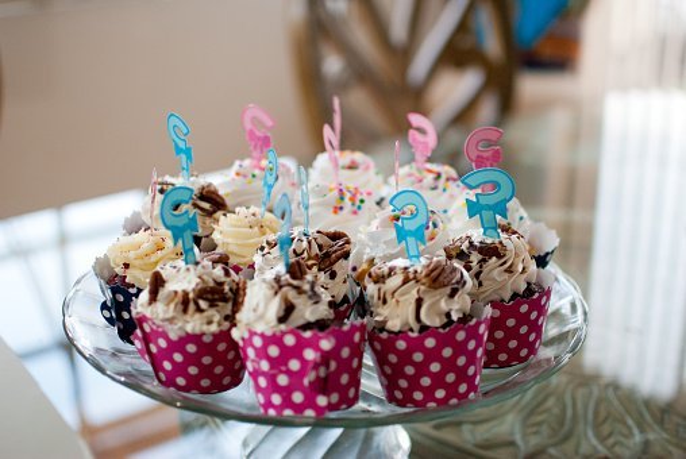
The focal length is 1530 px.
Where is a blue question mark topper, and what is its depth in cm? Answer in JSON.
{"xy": [285, 227], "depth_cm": 92.2}
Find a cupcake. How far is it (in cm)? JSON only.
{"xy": [299, 346], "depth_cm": 91.9}
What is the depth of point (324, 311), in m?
0.931
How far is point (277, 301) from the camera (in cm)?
92.3
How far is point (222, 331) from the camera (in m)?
0.966
